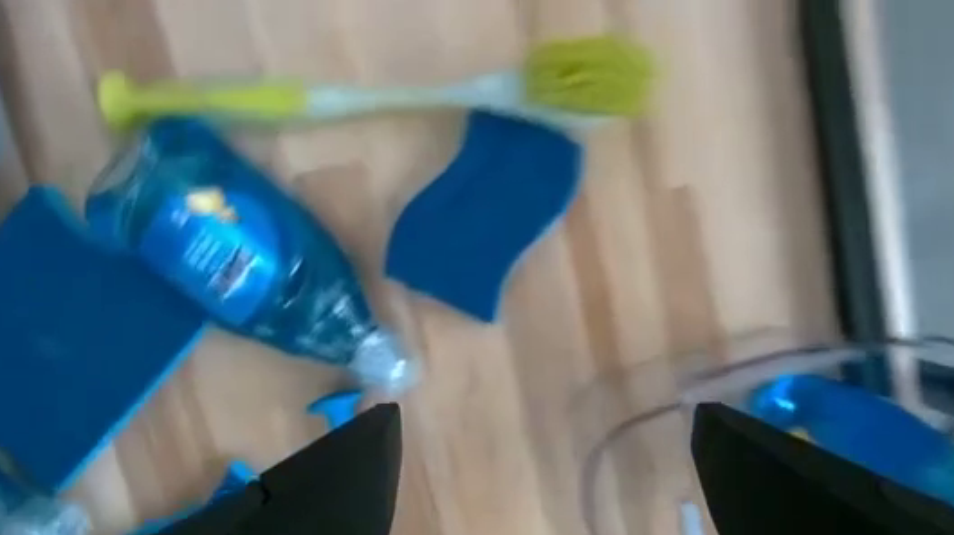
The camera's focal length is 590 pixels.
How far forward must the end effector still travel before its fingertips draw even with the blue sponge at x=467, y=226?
199 millimetres
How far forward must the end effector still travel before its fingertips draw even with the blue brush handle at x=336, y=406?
181 millimetres
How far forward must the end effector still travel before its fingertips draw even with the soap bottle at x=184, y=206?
164 millimetres
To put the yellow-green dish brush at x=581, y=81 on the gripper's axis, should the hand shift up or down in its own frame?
up
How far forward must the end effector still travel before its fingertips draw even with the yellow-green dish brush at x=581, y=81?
210 millimetres
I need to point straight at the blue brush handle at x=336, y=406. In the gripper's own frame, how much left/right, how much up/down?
left: 99 millimetres, down: 93 millimetres
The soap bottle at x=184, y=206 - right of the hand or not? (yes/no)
no
